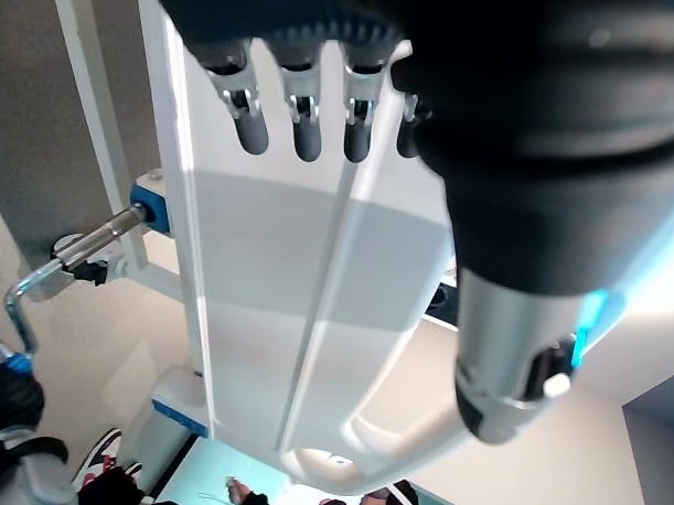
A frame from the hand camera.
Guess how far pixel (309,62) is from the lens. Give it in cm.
around 12.7 centimetres
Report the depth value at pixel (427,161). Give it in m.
around 0.062 metres
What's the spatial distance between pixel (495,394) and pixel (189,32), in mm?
around 107 millimetres
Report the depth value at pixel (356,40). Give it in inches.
around 2.7 inches
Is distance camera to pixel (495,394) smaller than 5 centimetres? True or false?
false
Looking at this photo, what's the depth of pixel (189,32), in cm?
around 7.8 centimetres
